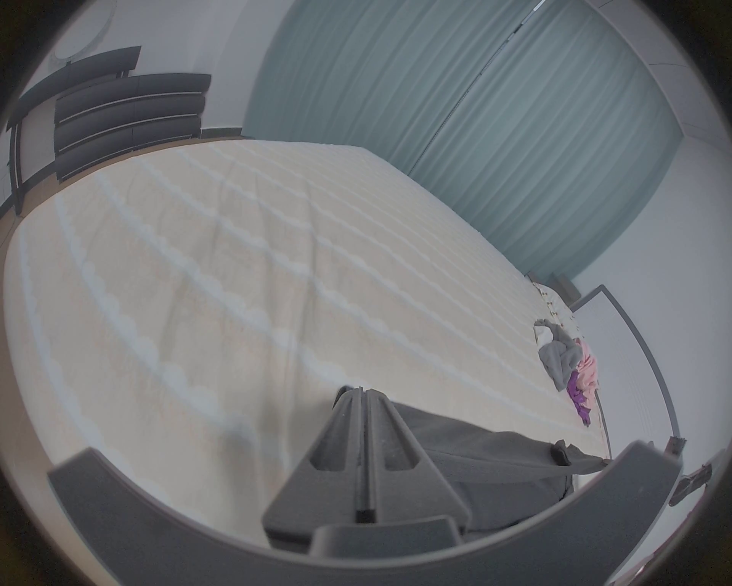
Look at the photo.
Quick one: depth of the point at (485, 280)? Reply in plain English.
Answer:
540 millimetres from the camera.
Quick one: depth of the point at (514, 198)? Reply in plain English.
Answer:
1139 millimetres from the camera.
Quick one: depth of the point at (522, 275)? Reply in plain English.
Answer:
1081 millimetres from the camera.
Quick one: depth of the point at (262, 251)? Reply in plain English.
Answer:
203 millimetres from the camera.
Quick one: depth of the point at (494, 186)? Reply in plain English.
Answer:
1145 millimetres from the camera.
